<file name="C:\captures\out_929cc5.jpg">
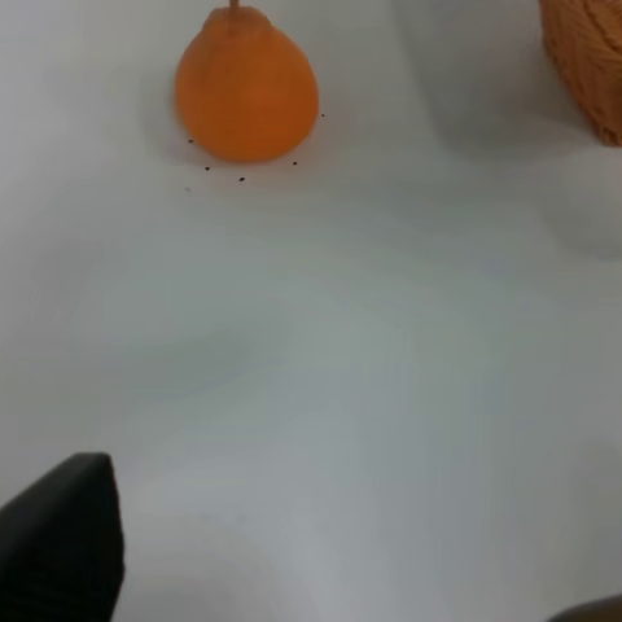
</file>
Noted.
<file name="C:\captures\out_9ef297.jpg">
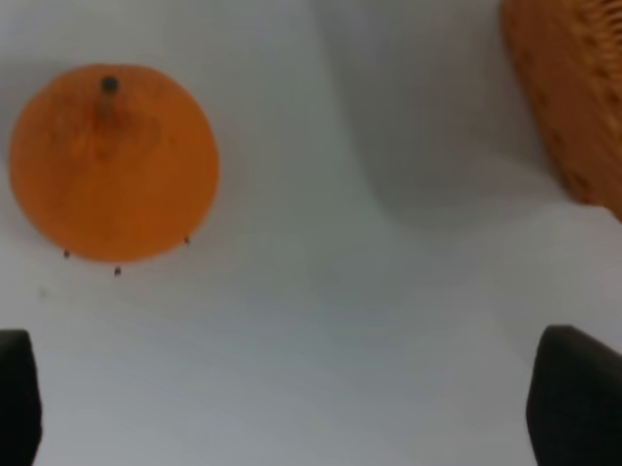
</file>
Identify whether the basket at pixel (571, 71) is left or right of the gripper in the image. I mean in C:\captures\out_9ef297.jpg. Right.
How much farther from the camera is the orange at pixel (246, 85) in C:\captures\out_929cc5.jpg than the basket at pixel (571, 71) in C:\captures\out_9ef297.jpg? 17.0 cm.
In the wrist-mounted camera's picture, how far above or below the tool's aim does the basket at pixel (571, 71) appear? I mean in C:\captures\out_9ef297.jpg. Up by 2.3 cm.
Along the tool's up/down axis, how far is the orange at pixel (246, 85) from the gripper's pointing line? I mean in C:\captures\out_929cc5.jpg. Up by 2.3 cm.
